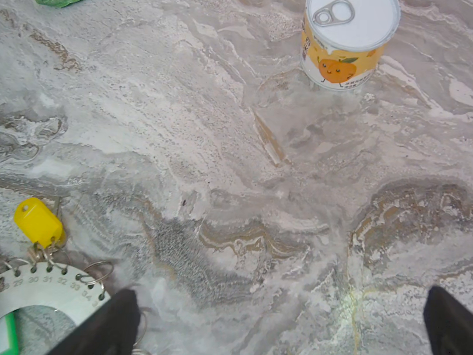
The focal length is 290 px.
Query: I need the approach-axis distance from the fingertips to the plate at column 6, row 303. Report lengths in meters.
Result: 0.080 m
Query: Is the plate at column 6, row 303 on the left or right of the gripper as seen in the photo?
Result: Left
